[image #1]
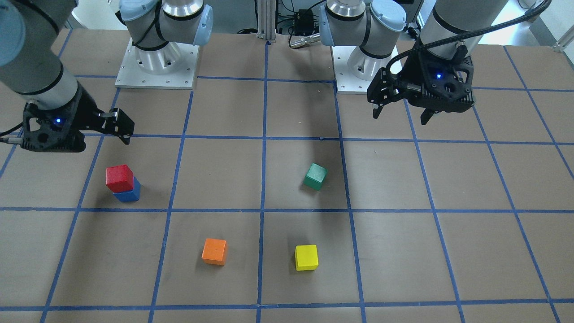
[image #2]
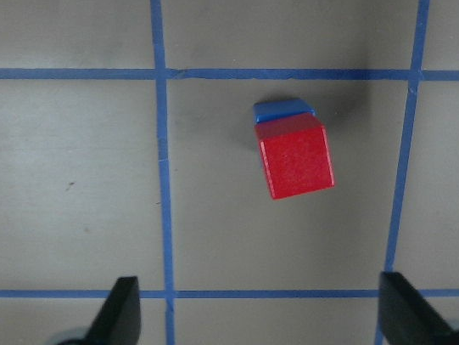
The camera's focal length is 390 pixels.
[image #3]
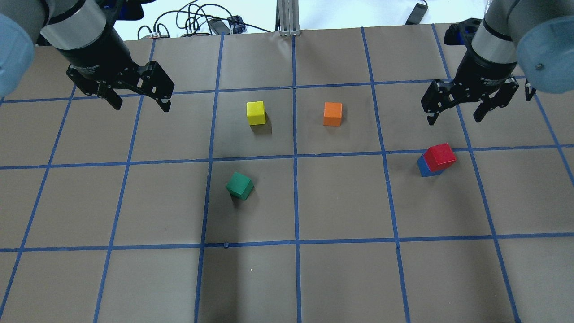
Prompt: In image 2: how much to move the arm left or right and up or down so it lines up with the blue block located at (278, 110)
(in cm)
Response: 3.1 centimeters to the right / 6.7 centimeters up

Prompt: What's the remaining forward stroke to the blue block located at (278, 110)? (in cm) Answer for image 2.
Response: 18.9 centimeters

